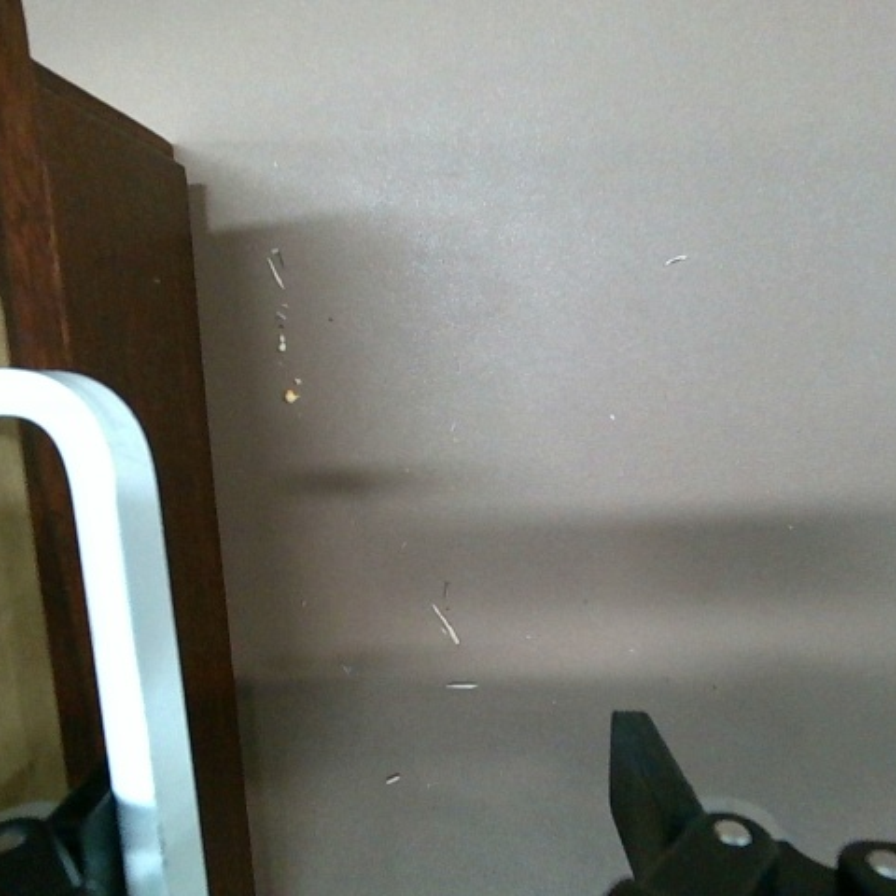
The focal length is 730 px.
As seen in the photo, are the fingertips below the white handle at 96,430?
yes
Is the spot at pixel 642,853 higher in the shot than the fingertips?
no
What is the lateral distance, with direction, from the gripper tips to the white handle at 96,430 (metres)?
left 0.041 m
